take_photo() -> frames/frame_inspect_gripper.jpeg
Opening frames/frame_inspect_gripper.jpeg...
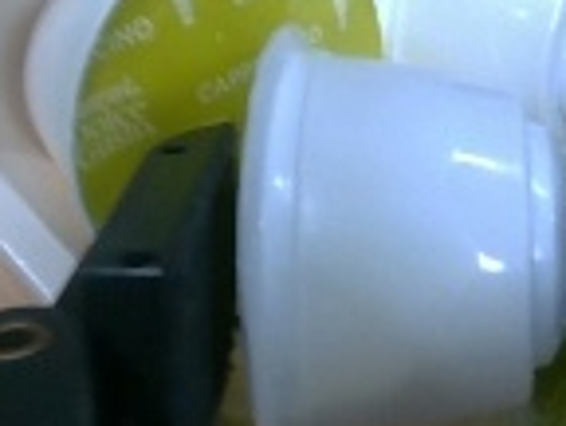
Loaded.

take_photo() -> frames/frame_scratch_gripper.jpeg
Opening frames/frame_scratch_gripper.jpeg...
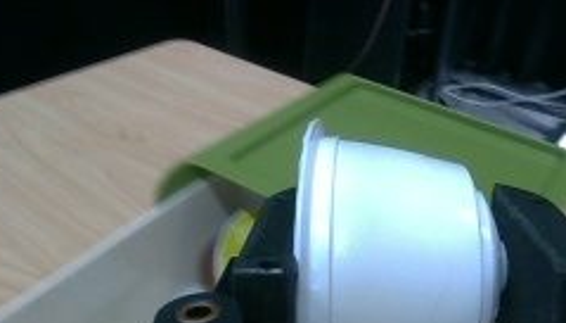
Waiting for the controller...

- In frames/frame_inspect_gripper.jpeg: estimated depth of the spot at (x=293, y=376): 82 millimeters.
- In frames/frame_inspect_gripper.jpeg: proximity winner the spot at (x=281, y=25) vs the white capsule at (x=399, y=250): The white capsule at (x=399, y=250).
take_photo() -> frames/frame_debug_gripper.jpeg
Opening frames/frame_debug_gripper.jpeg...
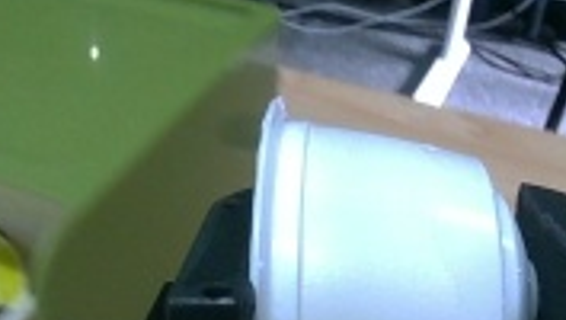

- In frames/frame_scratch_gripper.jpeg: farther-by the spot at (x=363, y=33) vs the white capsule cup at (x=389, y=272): 1438 millimeters.
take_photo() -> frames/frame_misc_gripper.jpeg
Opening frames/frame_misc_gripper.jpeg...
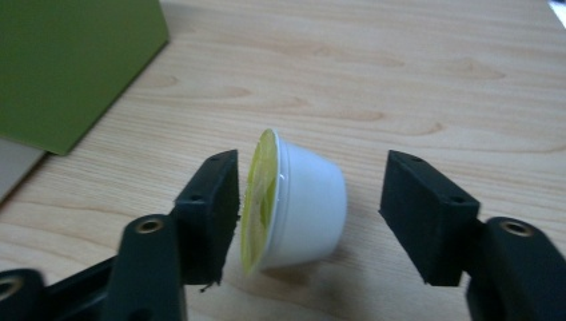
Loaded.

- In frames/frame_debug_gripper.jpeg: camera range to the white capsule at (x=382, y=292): 80 millimeters.
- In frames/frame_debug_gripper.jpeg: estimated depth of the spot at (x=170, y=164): 180 millimeters.
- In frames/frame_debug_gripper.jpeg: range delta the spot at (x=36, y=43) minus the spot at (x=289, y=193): 131 millimeters.
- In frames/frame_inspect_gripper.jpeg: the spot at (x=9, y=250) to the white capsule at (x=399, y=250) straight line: 53 millimeters.
